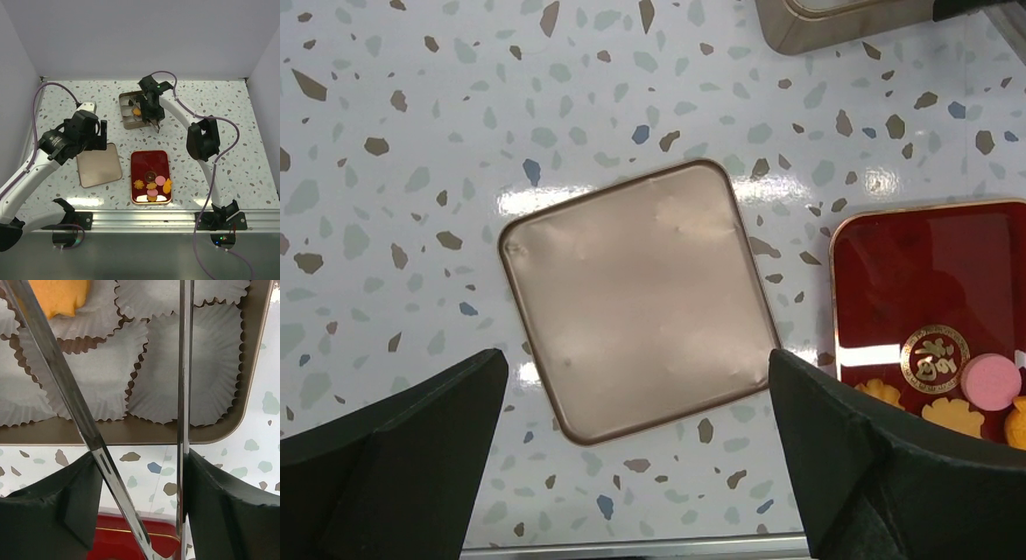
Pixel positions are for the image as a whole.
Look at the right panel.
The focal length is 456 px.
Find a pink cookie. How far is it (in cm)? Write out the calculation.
Location: (991, 376)
Edges: (990, 354), (990, 411)
Size in the image = 411 - 354 = 57 px
Physical size ≈ 4.5 cm
Distance = focal length · physical size / size in the image = 456 · 4.5 / 57 = 36.0 cm
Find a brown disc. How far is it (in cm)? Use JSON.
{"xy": [936, 358], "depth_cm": 35.7}
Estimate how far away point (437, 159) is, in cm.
35.0
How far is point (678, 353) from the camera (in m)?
0.359
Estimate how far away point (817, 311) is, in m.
0.359
